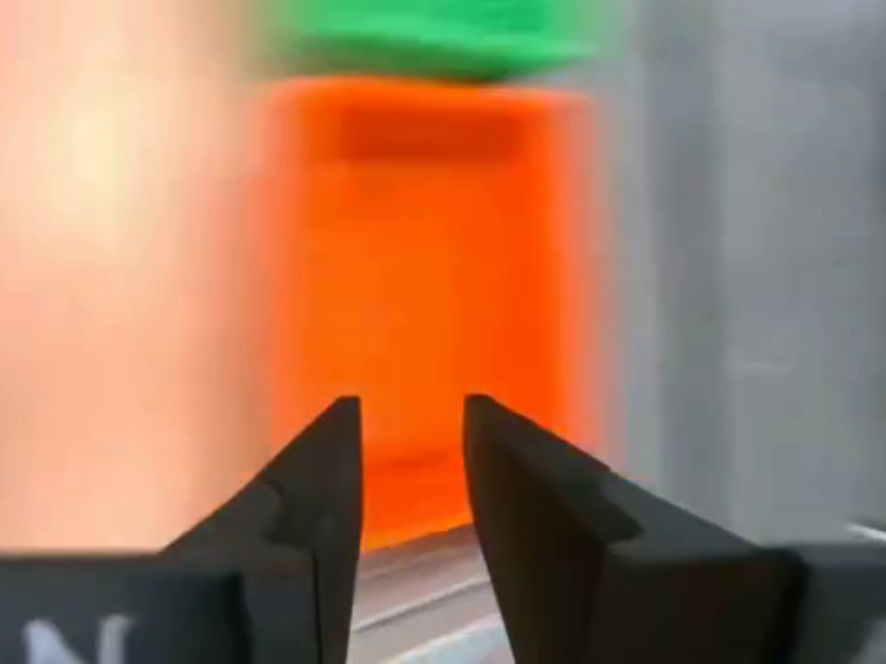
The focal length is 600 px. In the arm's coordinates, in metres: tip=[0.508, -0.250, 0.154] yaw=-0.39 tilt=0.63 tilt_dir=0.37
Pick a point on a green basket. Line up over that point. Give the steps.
Green basket: pixel (416, 37)
Where the gripper would land: (202, 398)
Gap right in the image ≈ 0.071 m
Gap up in the image ≈ 0.150 m
Image right, in the arm's axes = (cos(yaw), sin(yaw)) = (cos(-0.39), sin(-0.39)) = (0.925, -0.380)
Image up, in the arm's axes = (-sin(yaw), cos(yaw)) = (0.380, 0.925)
Move = gap right * image right + gap up * image up = 0.071 * (0.925, -0.380) + 0.150 * (0.380, 0.925) = (0.123, 0.112) m
New position = tip + move = (0.508, -0.250) + (0.123, 0.112) = (0.631, -0.138) m
Length of the move = sqrt(0.123^2 + 0.112^2) = 0.166 m
Already lined up (within 0.02 m)? 0.166 >= 0.02, so no
